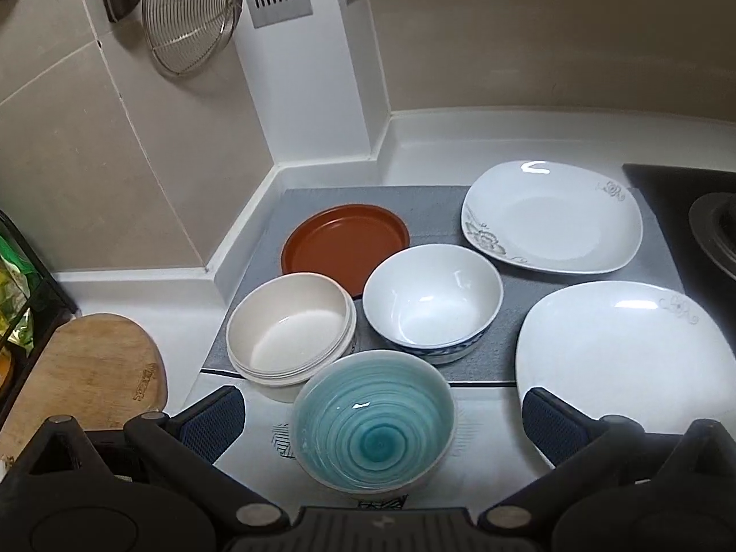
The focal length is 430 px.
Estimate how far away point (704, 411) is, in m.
0.278
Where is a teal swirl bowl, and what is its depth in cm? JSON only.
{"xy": [373, 420], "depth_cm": 32.9}
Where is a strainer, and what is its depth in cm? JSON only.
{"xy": [191, 1], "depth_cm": 30.5}
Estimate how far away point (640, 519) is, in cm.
5.4
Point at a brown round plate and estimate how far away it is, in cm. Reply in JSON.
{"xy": [341, 240], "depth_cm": 50.4}
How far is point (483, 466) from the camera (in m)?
0.298
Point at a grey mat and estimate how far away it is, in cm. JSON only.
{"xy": [432, 214], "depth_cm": 51.5}
